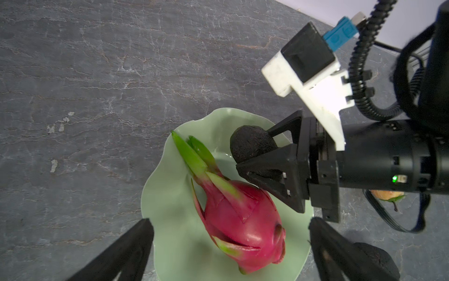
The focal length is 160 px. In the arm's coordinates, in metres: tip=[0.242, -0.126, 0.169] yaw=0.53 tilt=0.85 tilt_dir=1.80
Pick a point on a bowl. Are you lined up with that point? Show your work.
Bowl: pixel (170, 231)
Spot straight below the gripper: (197, 214)
Gap right in the image ~ -0.028 m
Gap up in the image ~ -0.017 m
Image right, in the arm's axes = (cos(yaw), sin(yaw)) = (cos(0.53), sin(0.53)) = (0.863, 0.506)
Image up, in the arm's axes = (-sin(yaw), cos(yaw)) = (-0.506, 0.863)
Move = gap right * image right + gap up * image up = -0.028 * (0.863, 0.506) + (-0.017) * (-0.506, 0.863) = (-0.016, -0.029) m
Target = tip + move = (0.242, -0.126) + (-0.016, -0.029) = (0.226, -0.155) m
Distance to move = sqrt((-0.016)**2 + (-0.029)**2) = 0.033 m
Lined up (within 0.02 m)? 0.033 >= 0.02, so no
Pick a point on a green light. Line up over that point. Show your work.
Green light: pixel (394, 179)
Spot straight below the gripper: (197, 214)
Gap right in the image ~ 0.121 m
Gap up in the image ~ 0.028 m
Image right, in the arm's axes = (cos(yaw), sin(yaw)) = (cos(0.53), sin(0.53)) = (0.863, 0.506)
Image up, in the arm's axes = (-sin(yaw), cos(yaw)) = (-0.506, 0.863)
Move = gap right * image right + gap up * image up = 0.121 * (0.863, 0.506) + 0.028 * (-0.506, 0.863) = (0.090, 0.085) m
Target = tip + move = (0.242, -0.126) + (0.090, 0.085) = (0.332, -0.041) m
Distance to move = sqrt(0.090**2 + 0.085**2) = 0.124 m
Lined up already (within 0.02 m)? 0.124 >= 0.02, so no
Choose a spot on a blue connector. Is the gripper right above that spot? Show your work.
Blue connector: pixel (340, 36)
Spot straight below the gripper: (197, 214)
Gap right in the image ~ 0.061 m
Gap up in the image ~ 0.108 m
Image right, in the arm's axes = (cos(yaw), sin(yaw)) = (cos(0.53), sin(0.53)) = (0.863, 0.506)
Image up, in the arm's axes = (-sin(yaw), cos(yaw)) = (-0.506, 0.863)
Move = gap right * image right + gap up * image up = 0.061 * (0.863, 0.506) + 0.108 * (-0.506, 0.863) = (-0.002, 0.124) m
Target = tip + move = (0.242, -0.126) + (-0.002, 0.124) = (0.240, -0.002) m
Distance to move = sqrt((-0.002)**2 + 0.124**2) = 0.124 m
Lined up (within 0.02 m)? 0.124 >= 0.02, so no
